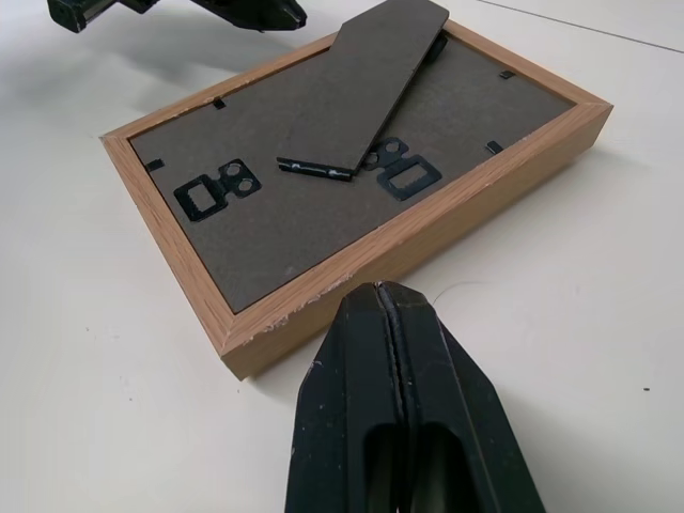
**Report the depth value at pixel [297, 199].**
0.144 m.

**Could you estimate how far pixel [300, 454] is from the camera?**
0.057 m.

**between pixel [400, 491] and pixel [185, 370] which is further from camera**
Pixel [185, 370].

